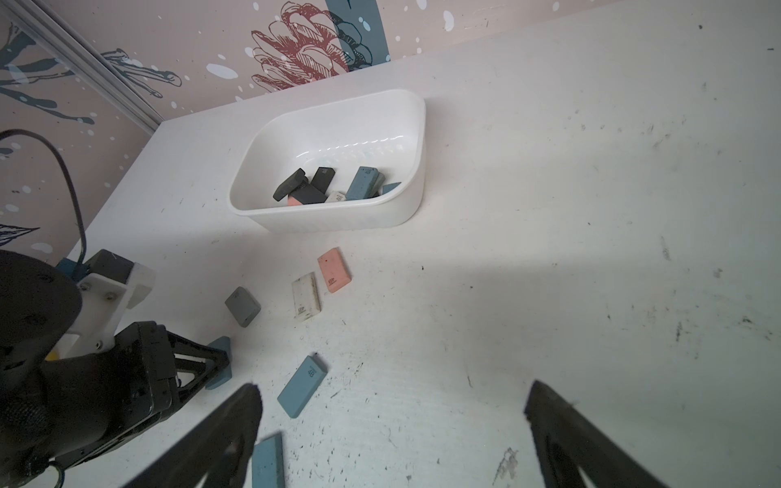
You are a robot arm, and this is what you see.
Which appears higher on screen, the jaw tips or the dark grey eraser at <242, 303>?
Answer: The dark grey eraser at <242, 303>
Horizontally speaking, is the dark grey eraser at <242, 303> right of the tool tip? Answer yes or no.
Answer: No
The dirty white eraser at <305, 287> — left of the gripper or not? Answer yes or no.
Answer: Yes
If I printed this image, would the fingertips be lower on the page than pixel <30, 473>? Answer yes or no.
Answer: No
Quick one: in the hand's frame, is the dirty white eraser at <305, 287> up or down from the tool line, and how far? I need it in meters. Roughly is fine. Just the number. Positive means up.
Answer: -0.09
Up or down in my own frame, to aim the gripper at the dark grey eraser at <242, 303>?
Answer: down
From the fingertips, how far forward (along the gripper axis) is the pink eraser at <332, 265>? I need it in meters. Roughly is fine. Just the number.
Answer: 0.20
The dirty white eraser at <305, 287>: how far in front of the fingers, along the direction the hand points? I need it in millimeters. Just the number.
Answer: 190
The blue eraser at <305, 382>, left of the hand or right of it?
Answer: left
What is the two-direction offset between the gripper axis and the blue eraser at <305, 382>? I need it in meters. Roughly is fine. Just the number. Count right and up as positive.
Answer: -0.08, -0.14
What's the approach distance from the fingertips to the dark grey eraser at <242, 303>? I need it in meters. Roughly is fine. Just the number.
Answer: 0.19
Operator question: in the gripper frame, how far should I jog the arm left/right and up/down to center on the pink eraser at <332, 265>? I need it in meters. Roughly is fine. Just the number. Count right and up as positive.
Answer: -0.07, -0.07
